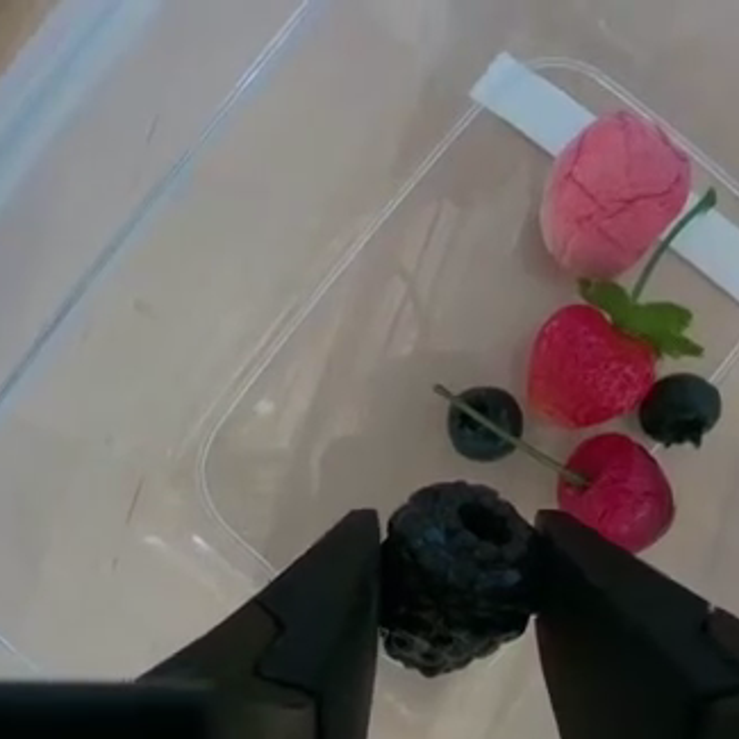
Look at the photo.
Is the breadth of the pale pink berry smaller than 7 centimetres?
yes
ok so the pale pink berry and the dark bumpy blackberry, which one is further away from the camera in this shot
the pale pink berry
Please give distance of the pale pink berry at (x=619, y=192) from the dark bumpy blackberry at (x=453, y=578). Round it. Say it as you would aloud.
eight centimetres
